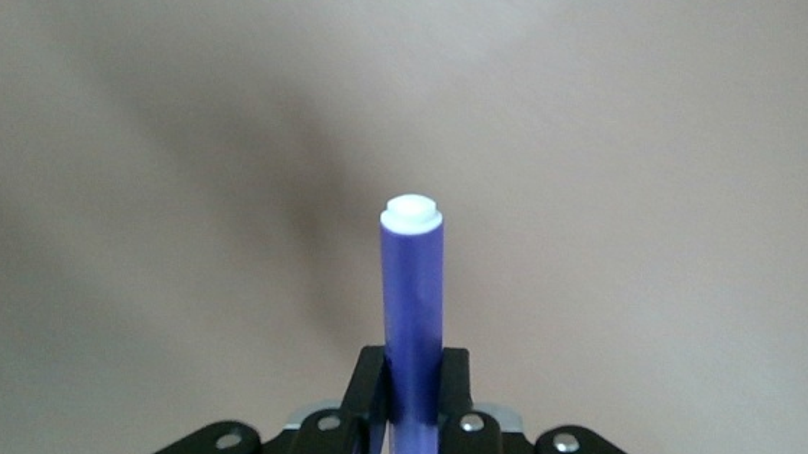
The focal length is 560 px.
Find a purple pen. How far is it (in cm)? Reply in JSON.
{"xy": [409, 222], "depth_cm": 13.6}
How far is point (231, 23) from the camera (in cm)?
27.3
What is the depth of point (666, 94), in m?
0.310
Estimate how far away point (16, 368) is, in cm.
30.6
